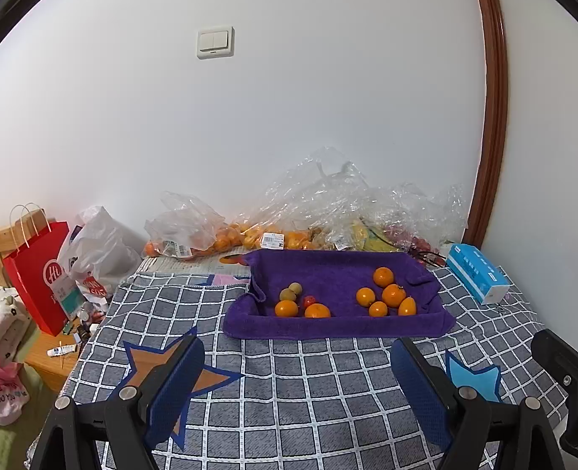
The distance between the lens and the crumpled white plastic bag seen at (98, 250) is 51.5 centimetres.
The camera is separated from the shallow tray seen at (336, 326) by 35.8 centimetres.
Pixel (304, 277) is at a depth of 50.3 centimetres.
Along the camera's viewing axis, pixel (444, 319) is 37.9 centimetres out.
Depth comparison of pixel (225, 283) and pixel (235, 237): the farther is pixel (235, 237).
